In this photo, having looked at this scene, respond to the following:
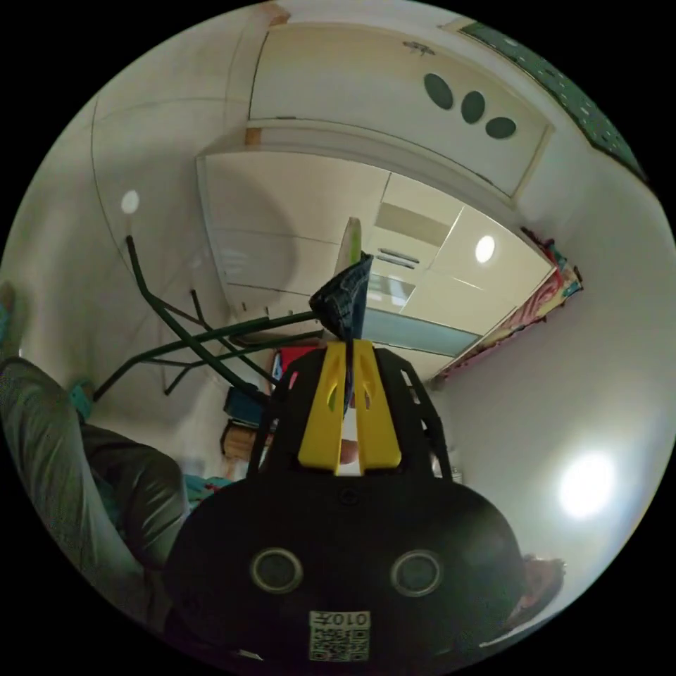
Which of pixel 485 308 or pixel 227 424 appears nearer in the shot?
pixel 485 308

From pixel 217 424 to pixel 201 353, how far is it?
1572 mm

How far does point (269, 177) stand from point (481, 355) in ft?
8.661

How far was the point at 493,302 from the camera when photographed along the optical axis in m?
1.214

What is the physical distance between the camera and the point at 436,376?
2520mm

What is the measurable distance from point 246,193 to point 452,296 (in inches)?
55.48

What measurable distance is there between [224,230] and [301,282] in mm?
592

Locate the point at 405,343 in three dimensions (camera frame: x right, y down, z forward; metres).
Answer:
(0.642, -0.014, 1.867)

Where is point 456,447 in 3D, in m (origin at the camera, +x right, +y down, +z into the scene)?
(1.844, 1.613, 2.564)

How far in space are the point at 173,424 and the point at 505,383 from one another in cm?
309.7

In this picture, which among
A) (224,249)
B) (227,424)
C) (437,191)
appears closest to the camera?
(437,191)

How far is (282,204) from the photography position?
795 millimetres

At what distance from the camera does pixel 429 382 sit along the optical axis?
2.606 metres

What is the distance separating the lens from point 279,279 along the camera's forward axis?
4.086 feet

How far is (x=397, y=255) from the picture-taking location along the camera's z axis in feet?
3.362

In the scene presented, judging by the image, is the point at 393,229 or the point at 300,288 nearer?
the point at 393,229

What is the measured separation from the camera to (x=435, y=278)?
112.5 cm

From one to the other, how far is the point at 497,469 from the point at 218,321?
3.339 metres

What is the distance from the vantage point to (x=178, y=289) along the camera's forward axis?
2.737 feet

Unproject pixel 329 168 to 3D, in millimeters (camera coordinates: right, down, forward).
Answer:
(-47, -752, 640)

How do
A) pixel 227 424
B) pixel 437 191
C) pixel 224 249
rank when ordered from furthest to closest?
pixel 227 424 → pixel 224 249 → pixel 437 191

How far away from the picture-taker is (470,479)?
2036 mm

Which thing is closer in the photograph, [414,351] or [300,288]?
[300,288]
